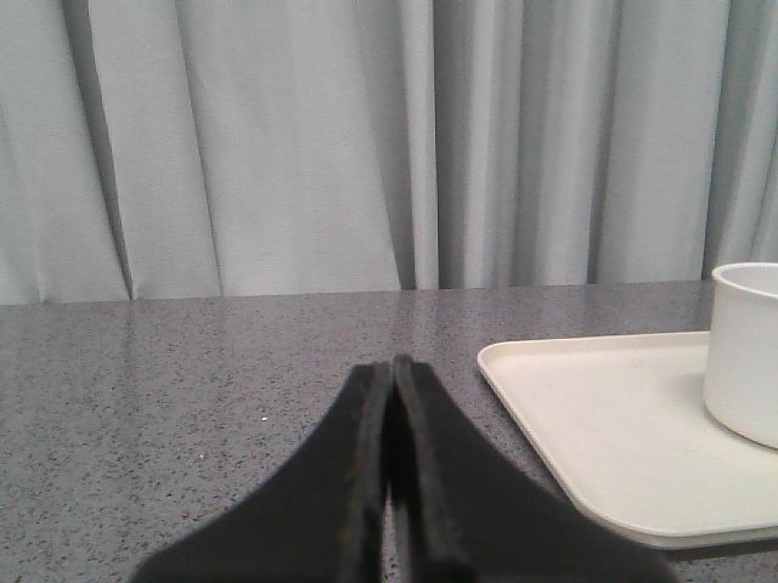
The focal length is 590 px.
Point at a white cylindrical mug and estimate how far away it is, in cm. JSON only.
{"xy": [742, 377], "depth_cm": 33.0}
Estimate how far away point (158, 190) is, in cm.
58.1
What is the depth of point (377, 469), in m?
0.084
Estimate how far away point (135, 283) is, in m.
0.610
